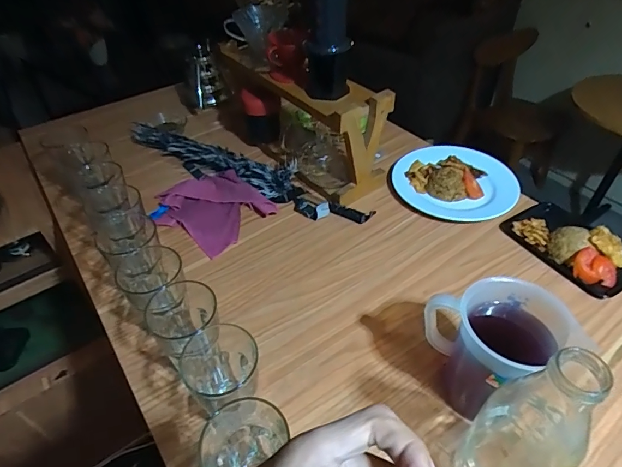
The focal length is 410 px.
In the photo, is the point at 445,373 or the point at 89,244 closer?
the point at 445,373

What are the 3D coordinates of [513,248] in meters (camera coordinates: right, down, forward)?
(0.372, 0.028, 0.748)

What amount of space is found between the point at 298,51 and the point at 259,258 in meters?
0.414

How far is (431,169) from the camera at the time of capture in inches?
34.97

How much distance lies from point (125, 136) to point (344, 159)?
1.904 feet

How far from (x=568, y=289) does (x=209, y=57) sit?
3.232 ft

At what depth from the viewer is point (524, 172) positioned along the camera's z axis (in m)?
2.627

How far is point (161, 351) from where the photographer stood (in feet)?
1.991

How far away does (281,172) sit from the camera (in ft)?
2.834

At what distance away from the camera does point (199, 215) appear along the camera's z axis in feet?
2.714

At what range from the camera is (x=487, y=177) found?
880 millimetres

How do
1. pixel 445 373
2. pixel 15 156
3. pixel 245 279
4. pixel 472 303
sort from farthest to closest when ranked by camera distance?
1. pixel 15 156
2. pixel 245 279
3. pixel 445 373
4. pixel 472 303

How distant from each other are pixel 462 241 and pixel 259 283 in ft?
1.274

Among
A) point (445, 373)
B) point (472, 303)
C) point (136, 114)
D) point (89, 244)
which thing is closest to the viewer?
point (472, 303)

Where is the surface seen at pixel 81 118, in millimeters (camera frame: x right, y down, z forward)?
(-591, -297, 1047)

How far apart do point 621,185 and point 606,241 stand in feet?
6.374

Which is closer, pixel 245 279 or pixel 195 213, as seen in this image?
pixel 245 279

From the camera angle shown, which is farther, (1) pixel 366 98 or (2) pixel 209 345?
(1) pixel 366 98

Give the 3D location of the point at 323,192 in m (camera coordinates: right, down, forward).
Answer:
(0.026, -0.085, 0.853)

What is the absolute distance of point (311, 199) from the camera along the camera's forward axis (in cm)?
85.2

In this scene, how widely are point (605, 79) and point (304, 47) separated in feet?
5.153

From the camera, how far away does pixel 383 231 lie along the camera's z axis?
79.0 cm

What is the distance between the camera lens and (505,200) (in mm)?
822
